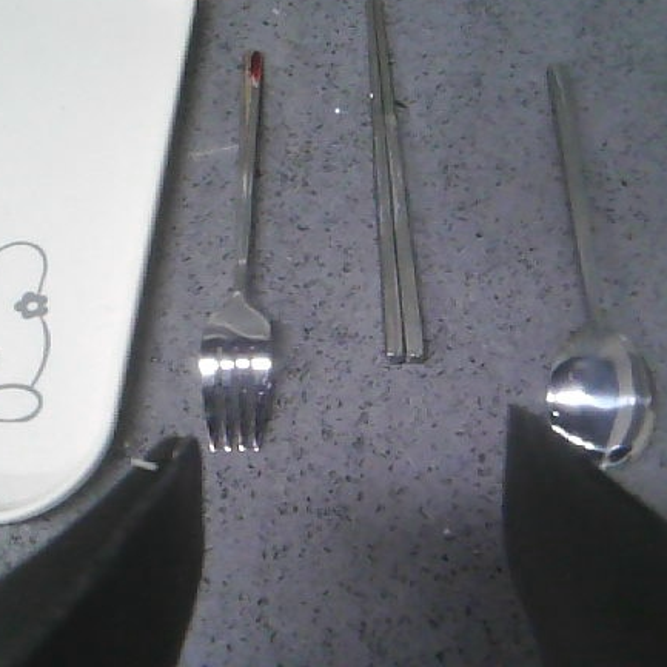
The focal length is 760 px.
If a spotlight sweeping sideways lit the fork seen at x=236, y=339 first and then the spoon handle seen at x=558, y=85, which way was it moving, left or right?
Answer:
Right.
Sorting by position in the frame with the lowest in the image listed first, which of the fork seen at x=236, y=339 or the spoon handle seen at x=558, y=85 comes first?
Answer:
The fork.
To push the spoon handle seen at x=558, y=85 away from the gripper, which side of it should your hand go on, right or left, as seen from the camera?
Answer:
Left.
